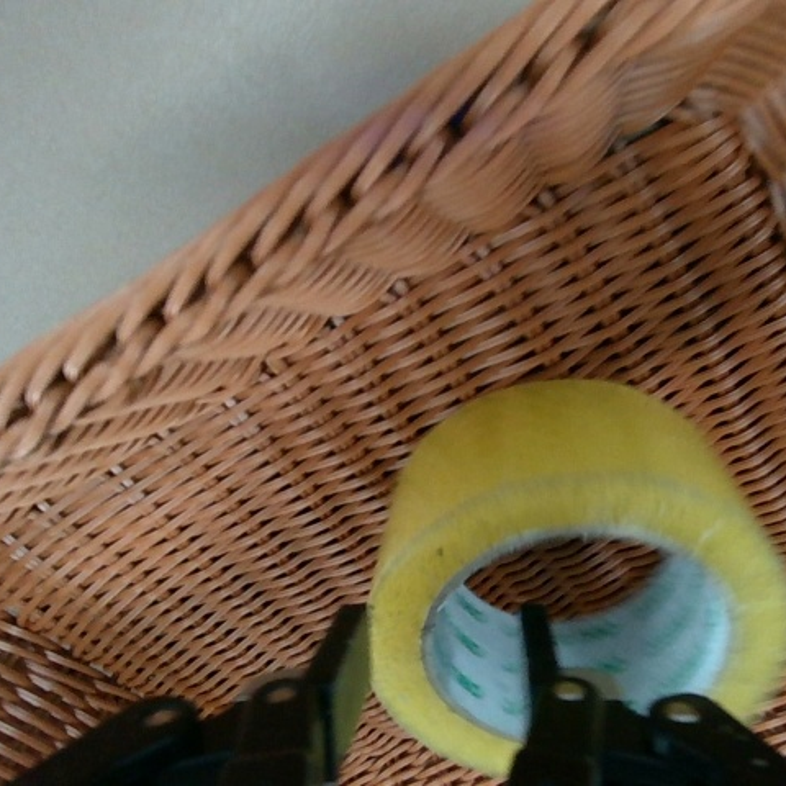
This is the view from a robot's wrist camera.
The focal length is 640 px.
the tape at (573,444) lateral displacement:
right by 0.032 m
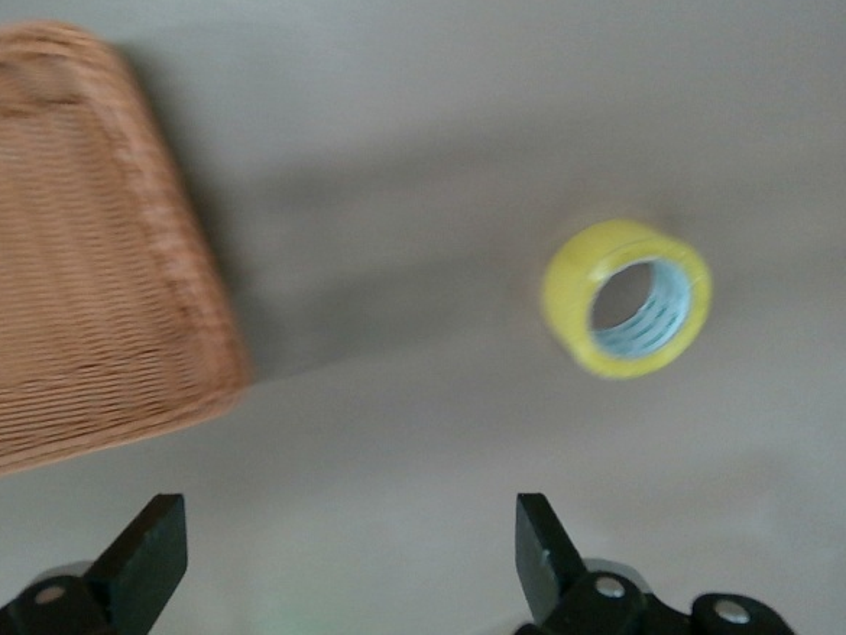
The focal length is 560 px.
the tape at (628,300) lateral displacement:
right by 0.200 m
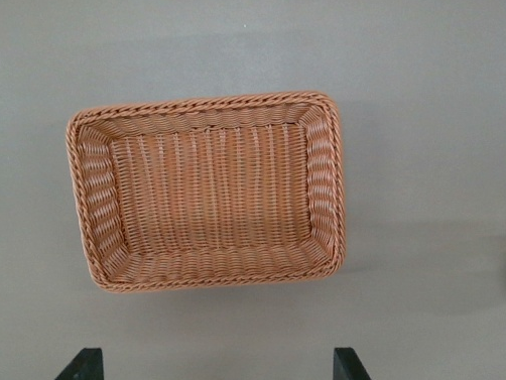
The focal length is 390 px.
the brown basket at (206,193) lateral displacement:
left by 0.044 m
